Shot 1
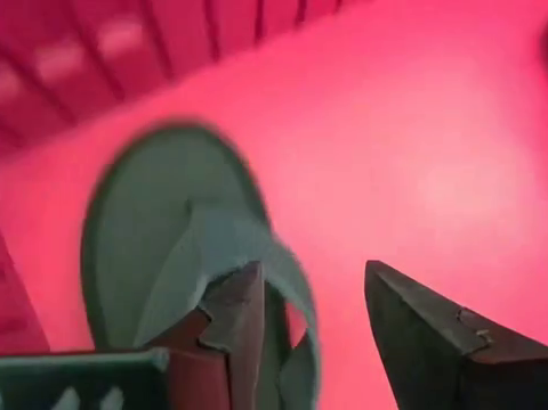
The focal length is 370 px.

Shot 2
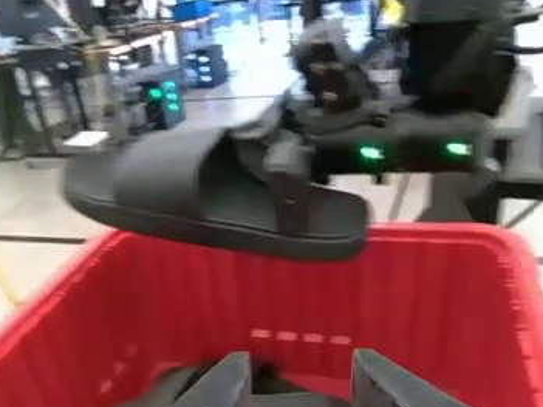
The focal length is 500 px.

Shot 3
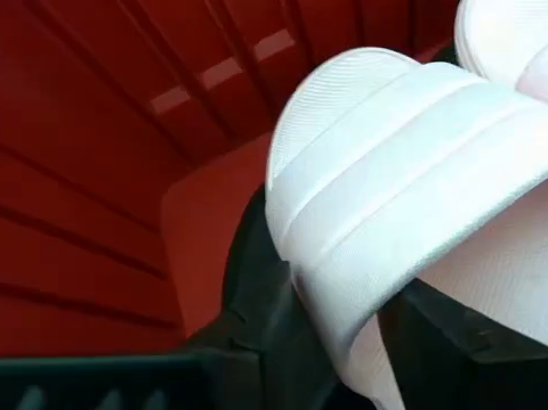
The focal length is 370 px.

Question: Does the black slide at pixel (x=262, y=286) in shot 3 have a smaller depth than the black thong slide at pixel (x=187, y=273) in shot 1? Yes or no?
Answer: Yes.

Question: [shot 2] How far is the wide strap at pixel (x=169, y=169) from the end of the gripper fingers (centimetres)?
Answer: Approx. 26.9 centimeters.

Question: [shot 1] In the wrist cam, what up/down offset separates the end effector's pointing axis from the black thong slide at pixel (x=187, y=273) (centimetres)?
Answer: Down 3.2 centimeters.

